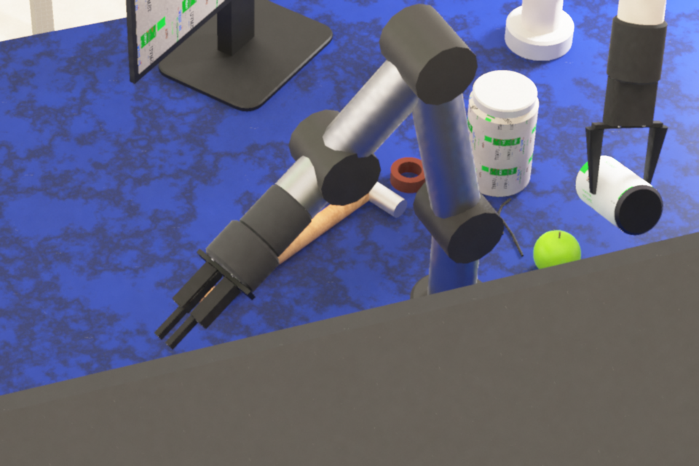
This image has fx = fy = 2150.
How much distance separates the camera from the spot at pixel <328, 172>? 2.43 m.
How much distance separates the camera from the can at <621, 197>? 2.62 m.
How much distance separates the camera from the jar at <502, 131>? 2.74 m.
How much distance separates the camera from the spot at pixel <395, 104>? 2.37 m.
How much distance separates the camera from the spot at pixel <539, 21>? 3.01 m.
How much distance separates the camera from the spot at pixel <633, 159>? 2.89 m.
Does the spot at pixel <272, 253> appear closer to the camera than the spot at pixel <45, 163> in this picture? Yes or no? Yes.
Quick one: depth of the spot at pixel <305, 48>? 3.03 m.
